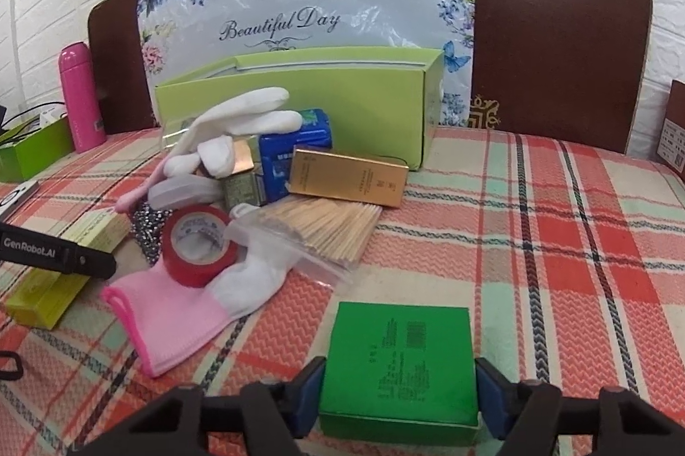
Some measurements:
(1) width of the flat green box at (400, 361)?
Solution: 5.2 cm
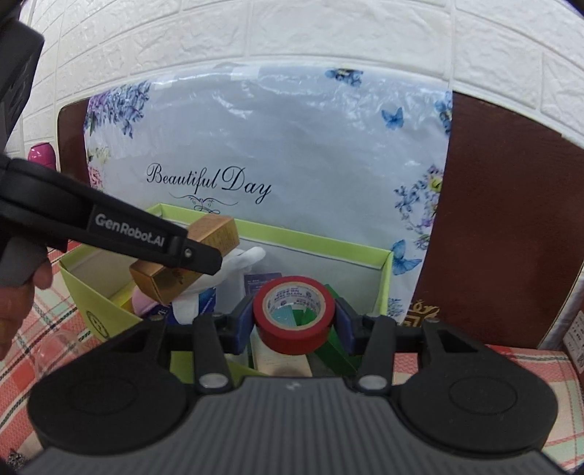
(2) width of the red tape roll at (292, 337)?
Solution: 3.6 cm
